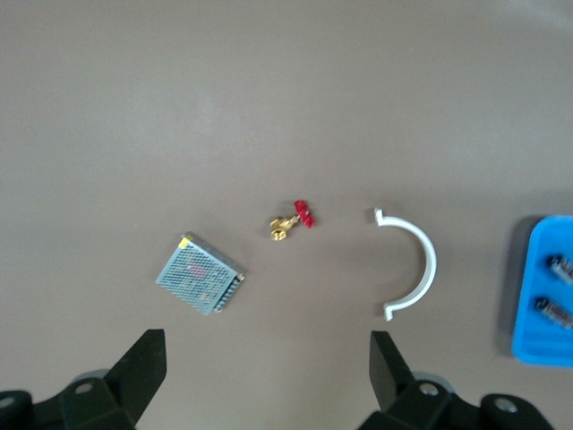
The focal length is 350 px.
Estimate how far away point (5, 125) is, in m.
0.61
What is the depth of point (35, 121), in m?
0.61
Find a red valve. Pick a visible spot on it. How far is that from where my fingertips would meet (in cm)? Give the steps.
Where the fingertips would meet: at (267, 350), depth ≈ 16.4 cm
Red valve: at (303, 212), depth ≈ 56.5 cm
Ahead = object depth - fingertip depth = 56.5 - 16.4 = 40.1 cm
Right of the fingertips ≈ 3.3 cm
Down from the fingertips ≈ -7.2 cm
Straight-line distance = √(ahead² + right² + down²) = √(40.1² + 3.3² + (-7.2)²) = 40.9 cm
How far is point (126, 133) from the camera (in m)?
0.60
